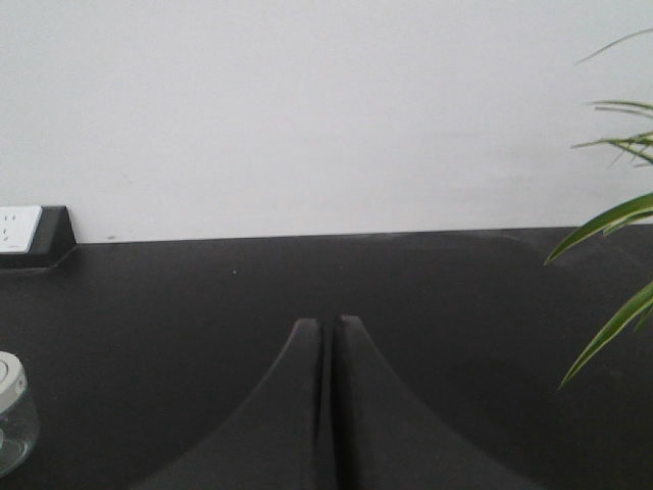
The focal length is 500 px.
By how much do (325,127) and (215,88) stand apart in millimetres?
176

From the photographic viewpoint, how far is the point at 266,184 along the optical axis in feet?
2.723

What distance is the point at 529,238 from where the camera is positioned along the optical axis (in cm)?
83.2

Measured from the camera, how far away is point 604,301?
2.175ft

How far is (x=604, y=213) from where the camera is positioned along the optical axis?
0.514 m

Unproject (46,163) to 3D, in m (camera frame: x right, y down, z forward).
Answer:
(-0.434, -0.106, 0.802)

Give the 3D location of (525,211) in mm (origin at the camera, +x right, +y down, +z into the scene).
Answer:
(354, -33, 881)

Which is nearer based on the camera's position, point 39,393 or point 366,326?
point 39,393

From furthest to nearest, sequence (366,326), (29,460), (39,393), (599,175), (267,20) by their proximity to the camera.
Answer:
(599,175) > (267,20) > (366,326) > (39,393) > (29,460)

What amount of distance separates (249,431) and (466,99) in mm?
793

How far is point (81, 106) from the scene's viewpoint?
76.5 centimetres

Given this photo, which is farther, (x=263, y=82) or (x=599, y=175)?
(x=599, y=175)

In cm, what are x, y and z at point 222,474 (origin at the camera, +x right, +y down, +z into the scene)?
(-1.2, 2.9, 6.1)

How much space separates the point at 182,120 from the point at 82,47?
166 mm

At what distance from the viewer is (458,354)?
552mm

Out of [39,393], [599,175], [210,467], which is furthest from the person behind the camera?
[599,175]

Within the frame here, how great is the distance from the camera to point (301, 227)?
0.864 meters

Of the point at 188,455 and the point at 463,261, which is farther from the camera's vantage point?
the point at 463,261

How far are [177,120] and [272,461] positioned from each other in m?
0.773

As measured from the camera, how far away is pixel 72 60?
2.413 ft

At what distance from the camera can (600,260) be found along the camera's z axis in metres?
0.765

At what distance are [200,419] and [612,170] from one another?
76.7 centimetres

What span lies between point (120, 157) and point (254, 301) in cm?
34.9
